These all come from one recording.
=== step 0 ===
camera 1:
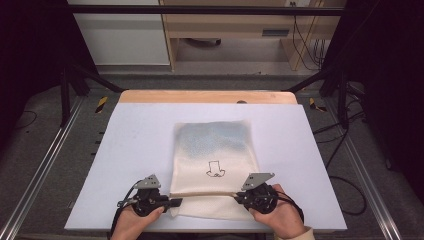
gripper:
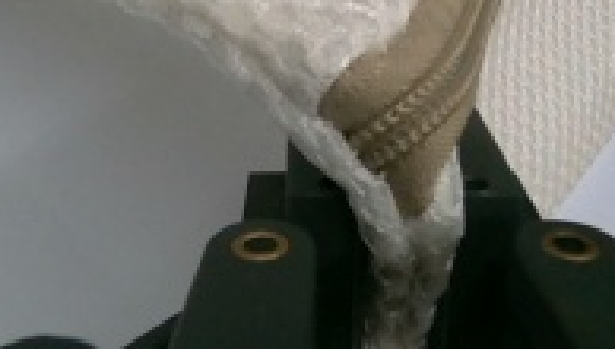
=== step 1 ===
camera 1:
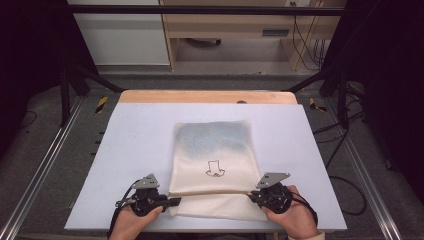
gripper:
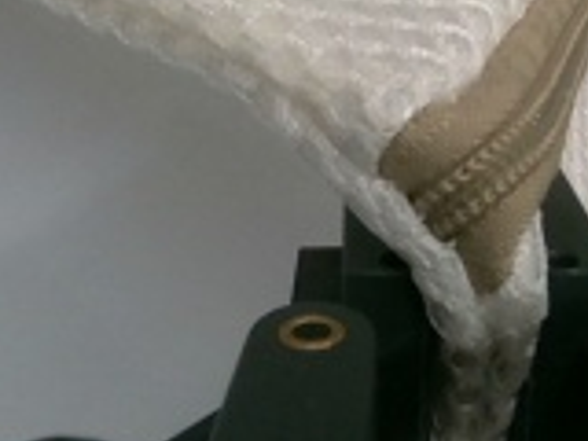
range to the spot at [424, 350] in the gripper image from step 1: 82 mm.
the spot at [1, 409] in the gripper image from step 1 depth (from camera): 113 mm.
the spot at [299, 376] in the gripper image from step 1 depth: 67 mm.
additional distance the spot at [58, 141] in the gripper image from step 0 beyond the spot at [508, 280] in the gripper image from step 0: 57 mm.
